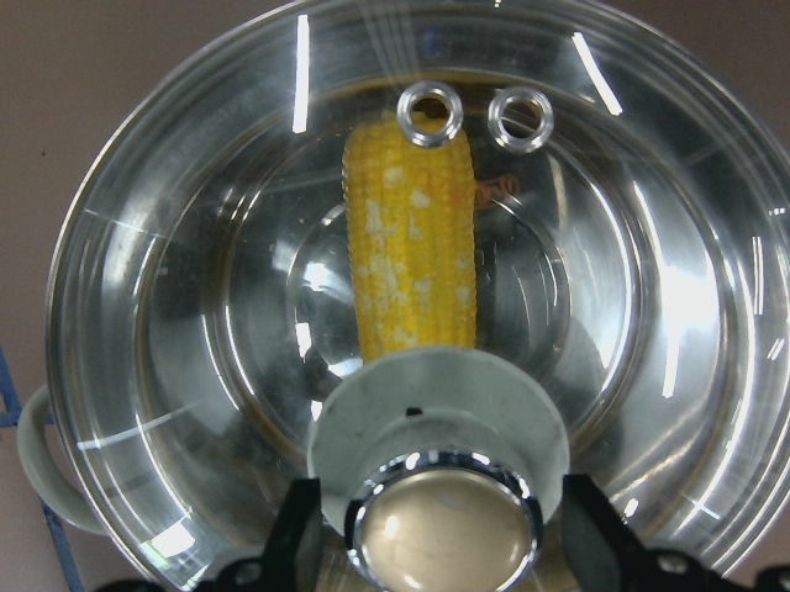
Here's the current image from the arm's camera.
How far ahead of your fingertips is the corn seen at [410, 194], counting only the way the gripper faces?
5.2 cm.

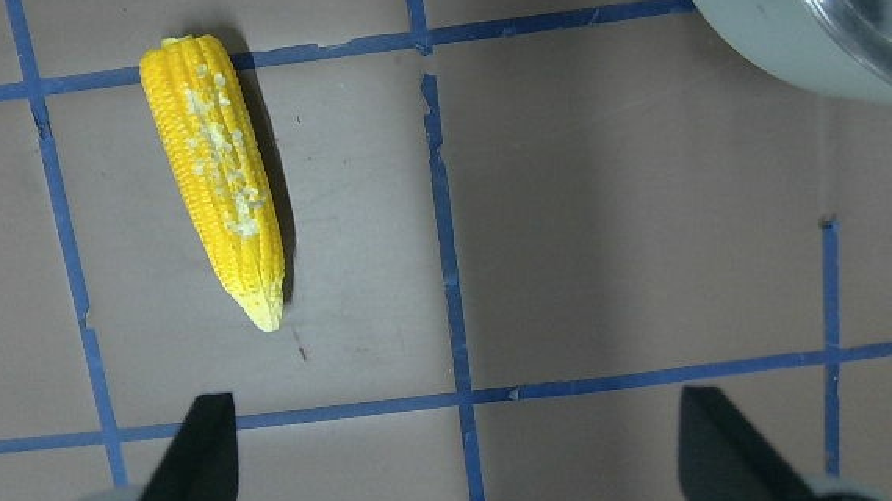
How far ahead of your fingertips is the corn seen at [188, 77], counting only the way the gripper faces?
24.3 cm.

